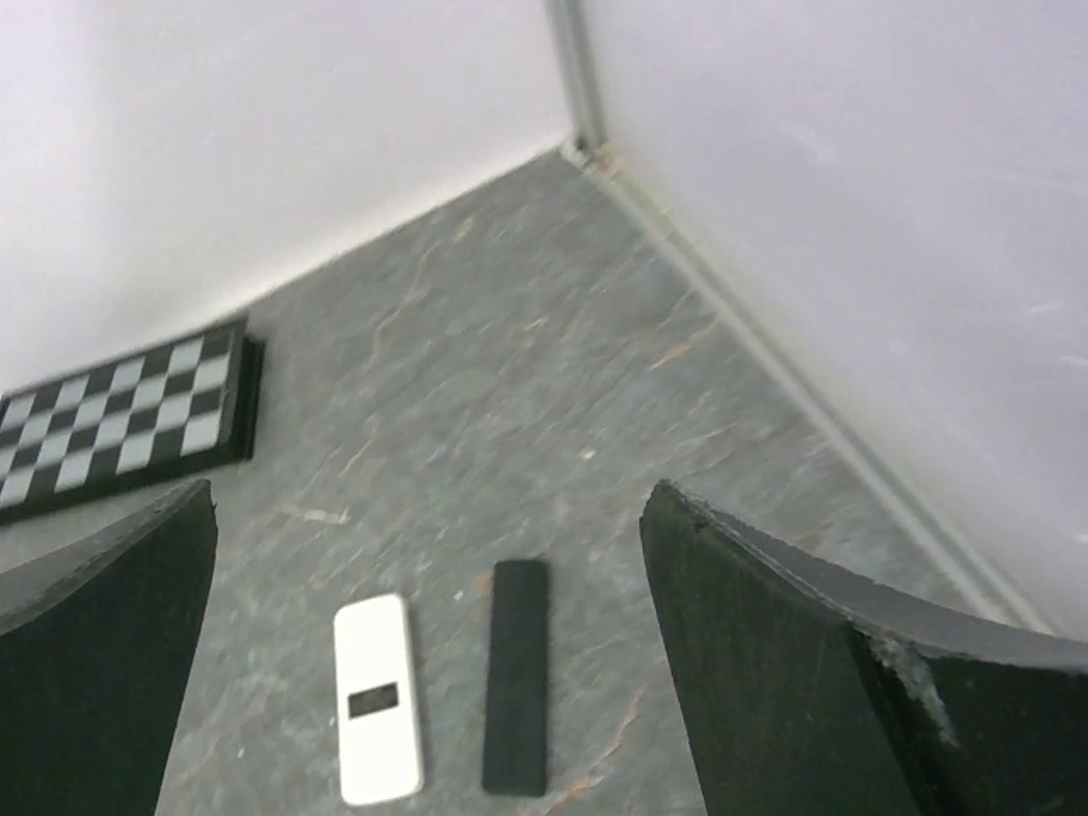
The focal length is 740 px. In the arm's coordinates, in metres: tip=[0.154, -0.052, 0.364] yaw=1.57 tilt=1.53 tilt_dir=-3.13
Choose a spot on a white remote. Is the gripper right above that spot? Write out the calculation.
White remote: at (383, 772)
Where the gripper would land: (648, 792)
Error right in the picture ≈ -0.164 m
Error up in the picture ≈ 0.021 m
Picture right, in the arm's axes = (cos(yaw), sin(yaw)) = (cos(1.57), sin(1.57)) = (0.001, 1.000)
Picture up, in the arm's axes = (-sin(yaw), cos(yaw)) = (-1.000, 0.001)
Move = error right × picture right + error up × picture up = -0.164 × (0.001, 1.000) + 0.021 × (-1.000, 0.001) = (-0.021, -0.164) m
Target = tip + move = (0.154, -0.052) + (-0.021, -0.164) = (0.133, -0.216) m
Distance to move = √((-0.021)² + (-0.164)²) = 0.165 m
Lined up (within 0.02 m)? 0.165 ≥ 0.02, so no
